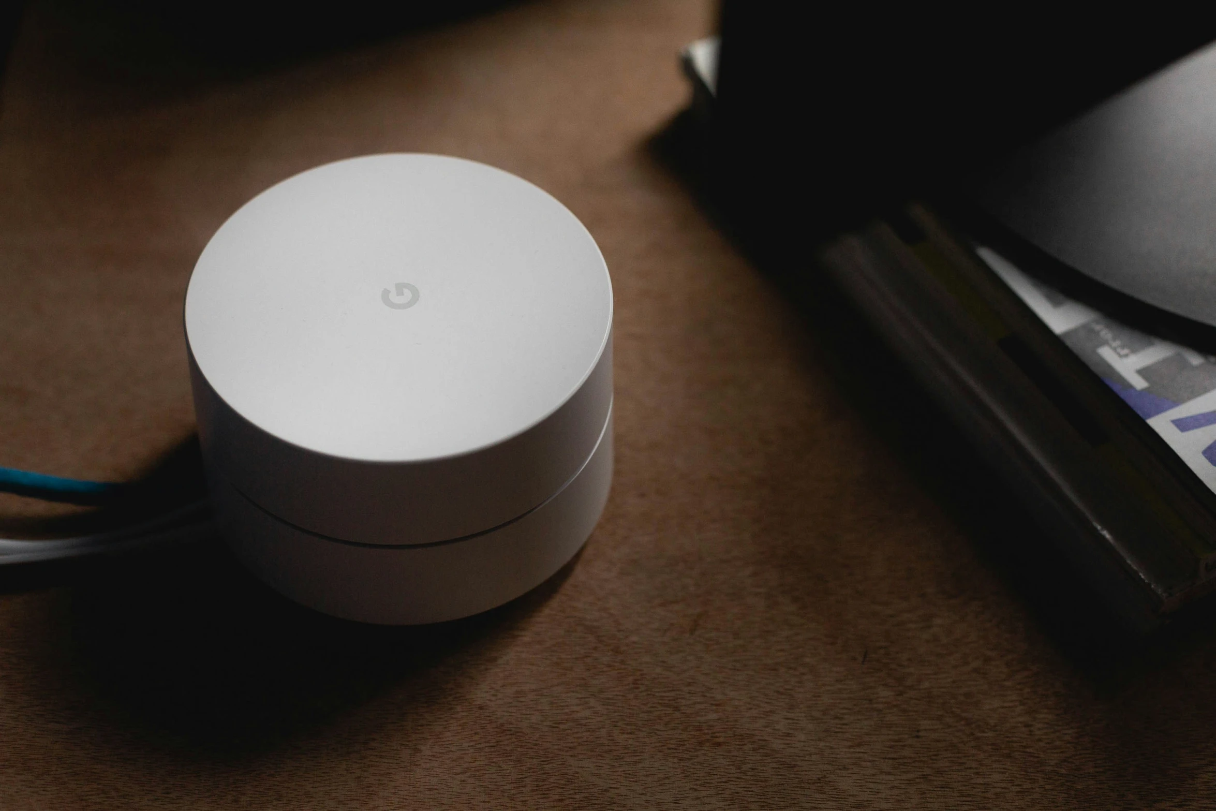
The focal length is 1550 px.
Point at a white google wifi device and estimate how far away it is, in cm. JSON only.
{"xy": [404, 384], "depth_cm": 37.4}
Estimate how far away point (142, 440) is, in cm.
46.2
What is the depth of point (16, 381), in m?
0.473
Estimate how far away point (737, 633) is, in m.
0.433
